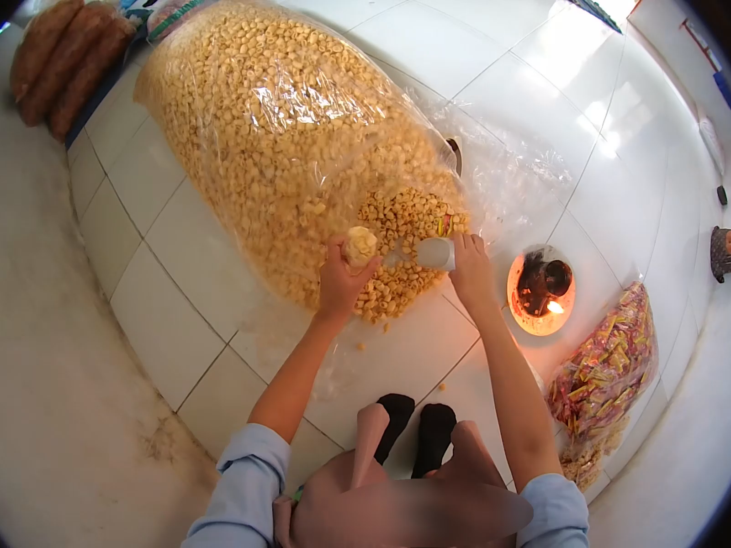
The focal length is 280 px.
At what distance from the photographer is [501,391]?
0.988 feet

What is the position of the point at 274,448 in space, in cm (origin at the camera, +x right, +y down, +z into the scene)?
(-10.0, 19.5, 25.6)

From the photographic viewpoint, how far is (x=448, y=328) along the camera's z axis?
54.0 centimetres

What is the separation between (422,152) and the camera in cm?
48.1

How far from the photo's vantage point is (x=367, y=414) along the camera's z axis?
1.075ft

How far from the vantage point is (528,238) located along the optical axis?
548 mm

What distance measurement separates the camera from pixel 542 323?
527 millimetres

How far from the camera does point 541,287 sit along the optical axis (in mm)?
484

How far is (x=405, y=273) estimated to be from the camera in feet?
1.779

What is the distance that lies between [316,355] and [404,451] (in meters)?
0.325

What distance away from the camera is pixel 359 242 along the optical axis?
355 mm

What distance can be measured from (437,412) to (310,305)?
13.84 inches

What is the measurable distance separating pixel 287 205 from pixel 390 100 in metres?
0.261

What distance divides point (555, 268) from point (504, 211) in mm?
162

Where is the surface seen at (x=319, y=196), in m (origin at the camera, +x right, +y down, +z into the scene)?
(-0.077, -0.133, 0.466)

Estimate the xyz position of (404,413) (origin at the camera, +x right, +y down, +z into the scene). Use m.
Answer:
(0.083, 0.283, 0.519)

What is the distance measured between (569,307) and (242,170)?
72.6 centimetres
